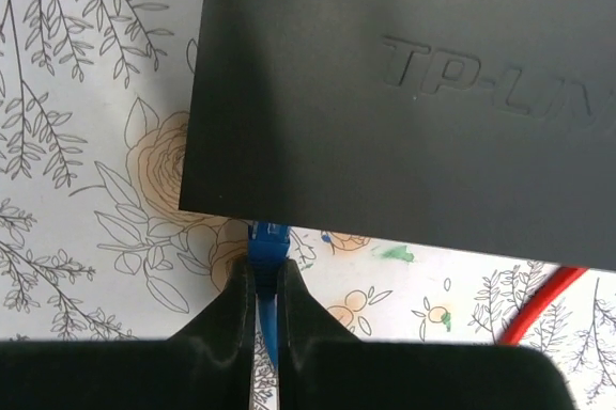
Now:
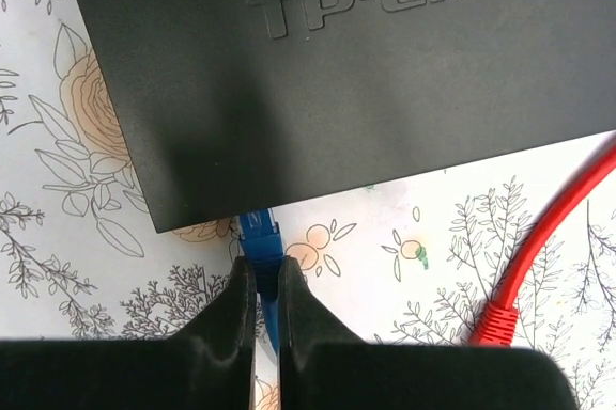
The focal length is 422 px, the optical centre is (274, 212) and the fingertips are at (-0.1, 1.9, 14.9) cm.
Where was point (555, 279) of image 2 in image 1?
[559, 343]
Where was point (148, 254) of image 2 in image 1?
[193, 311]
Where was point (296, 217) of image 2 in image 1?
[339, 283]
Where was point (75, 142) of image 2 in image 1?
[135, 207]
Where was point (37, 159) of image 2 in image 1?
[95, 220]
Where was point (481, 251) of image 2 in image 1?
[499, 318]
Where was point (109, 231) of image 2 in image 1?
[158, 288]
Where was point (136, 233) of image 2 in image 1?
[184, 291]
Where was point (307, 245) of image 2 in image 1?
[345, 307]
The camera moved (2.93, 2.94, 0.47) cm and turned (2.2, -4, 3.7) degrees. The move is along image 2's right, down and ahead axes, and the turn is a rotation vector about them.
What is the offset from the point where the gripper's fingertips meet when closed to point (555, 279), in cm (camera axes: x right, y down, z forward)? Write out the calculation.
Match in image 1: (559, 343)
Lens distortion: small
With the camera's turn undone = (559, 343) rotated by (-2.2, 4, -3.7) degrees = (617, 348)
Shift in y = 348 − 279 = 69 px
Pixels from centre = 348 − 212 = 136 px
Depth = (focal length × move down − pixels from centre × move ahead) ÷ shift = (422 × 2.94 − 136 × 0.47) ÷ 69 = (1240.68 − 63.92) ÷ 69 = 1176.76 ÷ 69 = 17.1 cm
Right of the camera ≈ 11.6 cm
Down from the camera ≈ 2.7 cm
Offset = (right, down, depth) − fingertips = (11.6, 2.7, 17.1) − (-0.1, 1.9, 14.9) = (11.7, 0.8, 2.2) cm
Between the fingers? no
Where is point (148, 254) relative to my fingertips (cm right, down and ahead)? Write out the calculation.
Match in image 1: (193, 311)
Lens distortion: small
With the camera's turn undone = (193, 311) rotated by (-2.2, 4, -3.7) degrees = (230, 331)
Shift in x = 230 − 148 = 82 px
Pixels from centre = 230 − 274 = -44 px
Depth = (focal length × move right − pixels from centre × move ahead) ÷ shift = (422 × 2.93 − (-44) × 0.47) ÷ 82 = (1236.46 − (-20.68)) ÷ 82 = 1257.14 ÷ 82 = 15.3 cm
Right of the camera = (x − centre x) × depth ÷ focal length = (148 − 274) × 15.3 ÷ 422 = -4.6 cm
Down from the camera = (y − centre y) × depth ÷ focal length = (254 − 212) × 15.3 ÷ 422 = 1.5 cm
Offset = (right, down, depth) − fingertips = (-4.6, 1.5, 15.3) − (-0.1, 1.9, 14.9) = (-4.5, -0.4, 0.4) cm
Between the fingers? maybe
